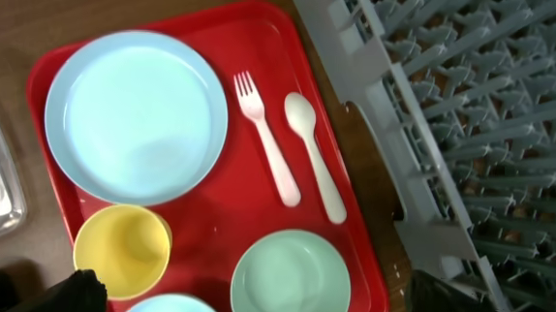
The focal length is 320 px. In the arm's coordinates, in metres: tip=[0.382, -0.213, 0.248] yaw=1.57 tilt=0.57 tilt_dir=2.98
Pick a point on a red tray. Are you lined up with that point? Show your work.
Red tray: pixel (206, 233)
Spot straight below the gripper: (230, 229)
Gap right in the picture ≈ -0.025 m
Gap up in the picture ≈ -0.004 m
Picture right, in the arm's axes = (cos(yaw), sin(yaw)) = (cos(1.57), sin(1.57)) = (0.001, 1.000)
Picture up, in the arm's axes = (-sin(yaw), cos(yaw)) = (-1.000, 0.001)
Move = gap right · picture right + gap up · picture up = -0.025 · (0.001, 1.000) + (-0.004) · (-1.000, 0.001) = (0.004, -0.025) m
Target = tip + move = (0.382, -0.213) + (0.004, -0.025) = (0.386, -0.238) m
Distance to move = √(0.004² + (-0.025)²) = 0.025 m
Lined up (within 0.02 m)? 0.025 ≥ 0.02, so no
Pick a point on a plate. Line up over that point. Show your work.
Plate: pixel (137, 116)
Spot straight below the gripper: (230, 229)
Gap right in the picture ≈ -0.104 m
Gap up in the picture ≈ 0.121 m
Picture right, in the arm's axes = (cos(yaw), sin(yaw)) = (cos(1.57), sin(1.57)) = (0.001, 1.000)
Picture up, in the arm's axes = (-sin(yaw), cos(yaw)) = (-1.000, 0.001)
Move = gap right · picture right + gap up · picture up = -0.104 · (0.001, 1.000) + 0.121 · (-1.000, 0.001) = (-0.121, -0.104) m
Target = tip + move = (0.382, -0.213) + (-0.121, -0.104) = (0.261, -0.317) m
Distance to move = √((-0.121)² + (-0.104)²) = 0.160 m
Lined up already (within 0.02 m)? 0.160 ≥ 0.02, so no
